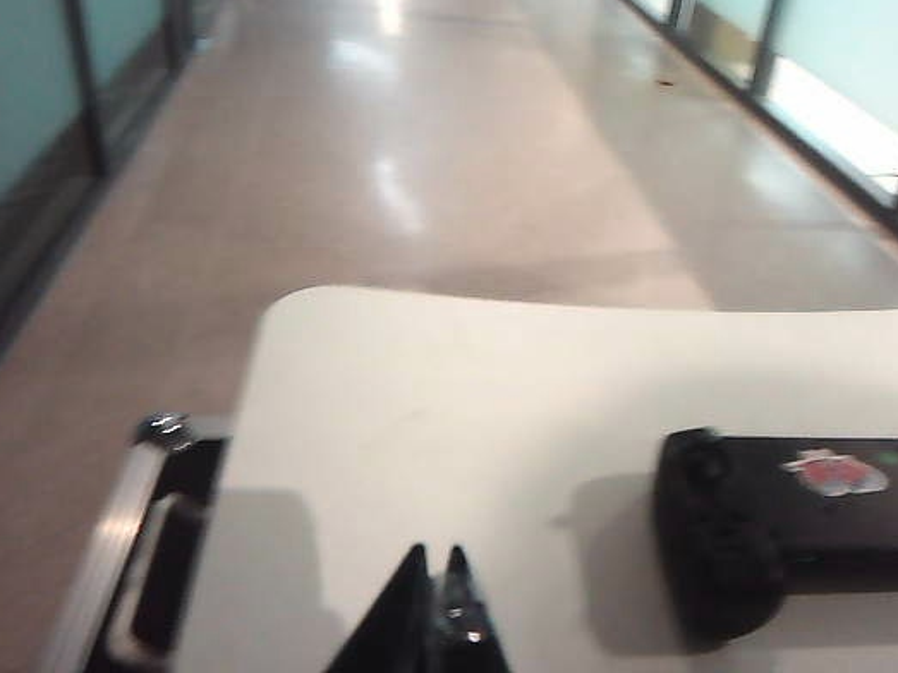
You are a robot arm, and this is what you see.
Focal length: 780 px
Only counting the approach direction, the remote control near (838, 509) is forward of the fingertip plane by 22.8 cm.
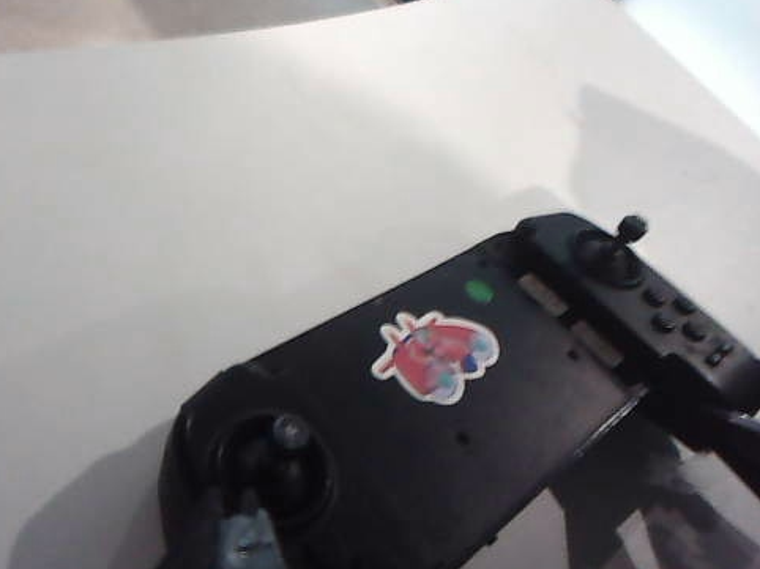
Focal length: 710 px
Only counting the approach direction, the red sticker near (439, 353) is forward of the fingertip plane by 13.0 cm.
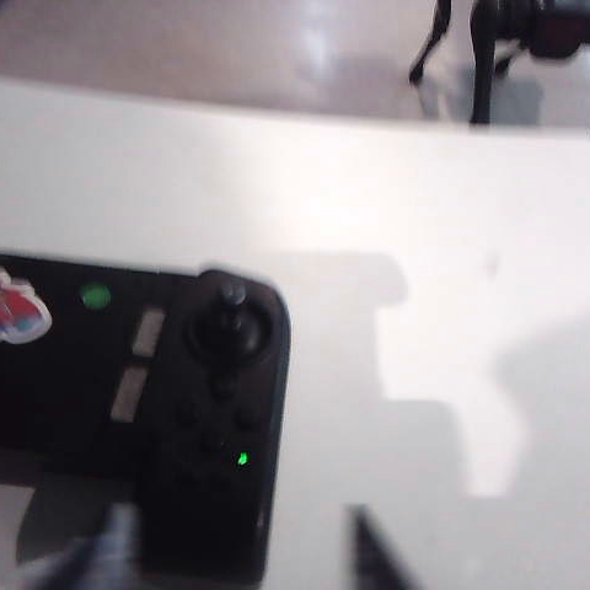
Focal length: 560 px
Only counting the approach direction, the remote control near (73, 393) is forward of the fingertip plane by 7.5 cm.
